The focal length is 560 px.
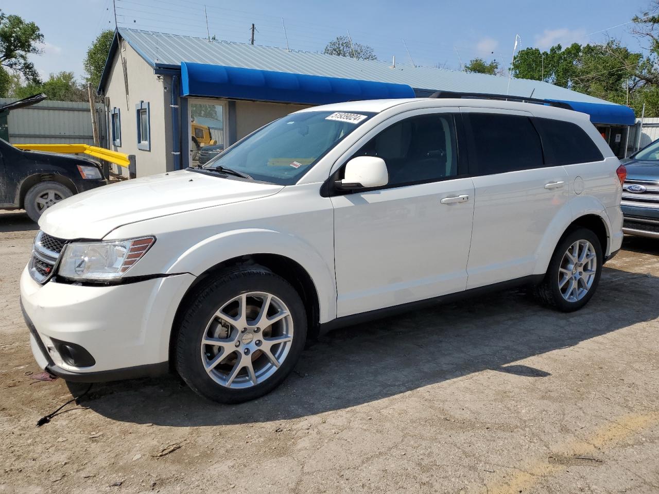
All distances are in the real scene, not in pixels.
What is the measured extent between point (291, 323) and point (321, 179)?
36.8 inches

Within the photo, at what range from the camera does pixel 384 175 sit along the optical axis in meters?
3.52

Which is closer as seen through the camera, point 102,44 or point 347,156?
point 347,156

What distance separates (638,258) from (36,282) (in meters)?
7.47

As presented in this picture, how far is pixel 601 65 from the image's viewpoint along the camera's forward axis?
136 ft

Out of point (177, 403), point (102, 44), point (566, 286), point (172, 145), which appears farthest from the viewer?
point (102, 44)

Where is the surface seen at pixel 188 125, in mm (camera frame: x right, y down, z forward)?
(-3661, -3166, 14578)

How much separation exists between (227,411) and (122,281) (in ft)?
3.30

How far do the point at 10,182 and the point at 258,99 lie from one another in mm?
6481

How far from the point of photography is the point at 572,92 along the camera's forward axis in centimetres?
2516

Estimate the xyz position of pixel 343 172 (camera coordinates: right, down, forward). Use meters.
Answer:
(0.09, -0.49, 3.67)

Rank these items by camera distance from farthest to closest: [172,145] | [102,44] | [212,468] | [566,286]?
[102,44]
[172,145]
[566,286]
[212,468]

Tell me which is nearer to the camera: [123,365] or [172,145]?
[123,365]

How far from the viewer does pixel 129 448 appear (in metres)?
2.95

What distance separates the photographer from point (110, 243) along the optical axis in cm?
295

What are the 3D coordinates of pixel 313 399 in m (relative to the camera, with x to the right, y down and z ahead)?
(-0.10, 0.95, 3.49)

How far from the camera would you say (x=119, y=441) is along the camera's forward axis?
119 inches

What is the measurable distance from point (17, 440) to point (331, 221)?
2.14 metres

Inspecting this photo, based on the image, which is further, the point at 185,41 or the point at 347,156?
the point at 185,41

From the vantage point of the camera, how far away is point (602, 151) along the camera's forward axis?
5262 mm

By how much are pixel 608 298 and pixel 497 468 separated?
11.9ft

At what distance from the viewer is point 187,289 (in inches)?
121

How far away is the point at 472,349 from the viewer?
435 centimetres
